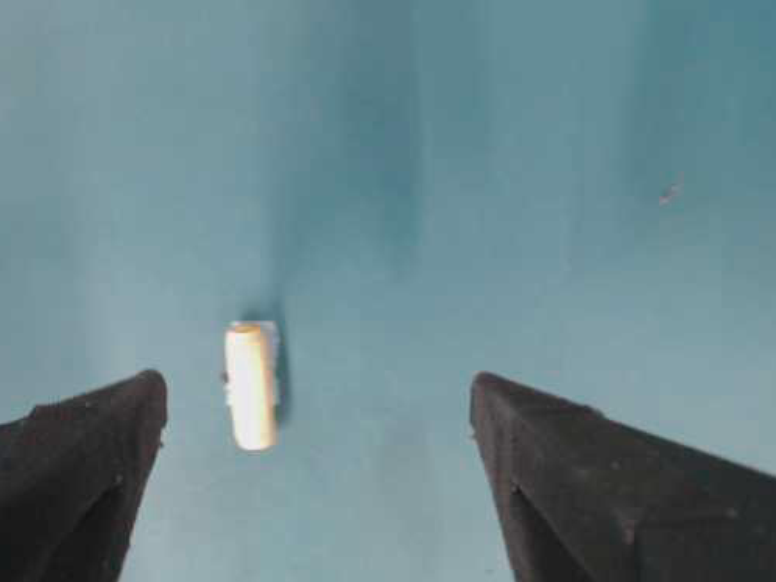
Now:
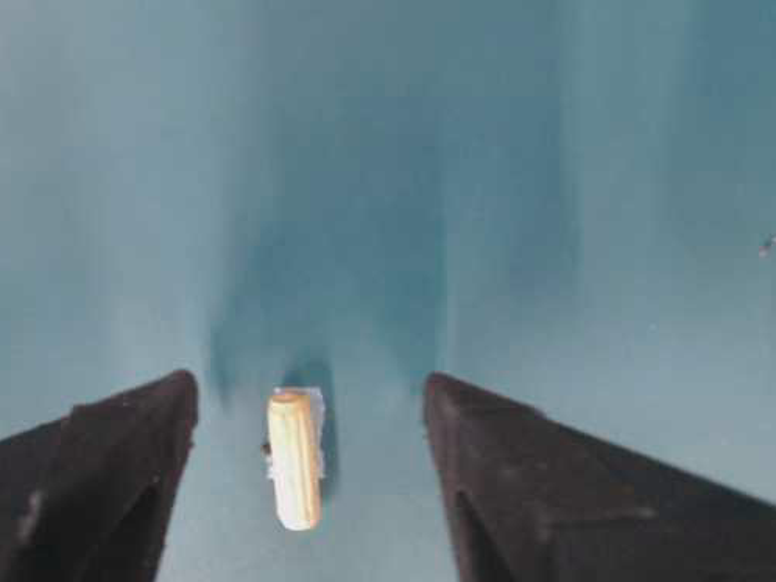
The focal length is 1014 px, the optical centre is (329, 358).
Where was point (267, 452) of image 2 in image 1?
[225, 380]
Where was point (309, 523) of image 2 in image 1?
[265, 445]
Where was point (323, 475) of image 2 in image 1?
[278, 401]
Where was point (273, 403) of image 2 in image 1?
[230, 335]
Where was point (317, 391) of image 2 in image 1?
[271, 324]
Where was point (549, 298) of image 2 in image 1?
[481, 243]
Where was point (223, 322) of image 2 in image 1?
[187, 260]
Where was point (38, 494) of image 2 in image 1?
on the gripper
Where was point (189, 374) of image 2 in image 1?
moved
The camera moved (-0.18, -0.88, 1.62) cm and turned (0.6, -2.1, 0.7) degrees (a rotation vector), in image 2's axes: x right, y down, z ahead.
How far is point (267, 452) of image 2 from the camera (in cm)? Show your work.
Match in image 1: (225, 380)
Lens distortion: small
With the camera's turn undone = (225, 380) rotated by (-0.6, 2.1, -0.7) degrees = (263, 392)
Shift in y = 392 − 452 = -60 px
Pixels from centre = 392 − 358 = 34 px
Depth = (focal length × move down − pixels from centre × move ahead) / shift = (1014 × (-0.88) − 34 × 1.62) / (-60) = (-892.32 − 55.08) / (-60) = -947.4 / (-60) = 15.8 cm
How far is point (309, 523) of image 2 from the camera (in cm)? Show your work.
Match in image 1: (265, 445)
Lens distortion: small
With the camera's turn undone = (265, 445) rotated by (-0.6, 2.1, -0.7) degrees = (303, 456)
Shift in y = 456 − 523 = -67 px
Pixels from centre = 456 − 358 = 98 px
Depth = (focal length × move down − pixels from centre × move ahead) / shift = (1014 × (-0.88) − 98 × 1.62) / (-67) = (-892.32 − 158.76) / (-67) = -1051.08 / (-67) = 15.7 cm
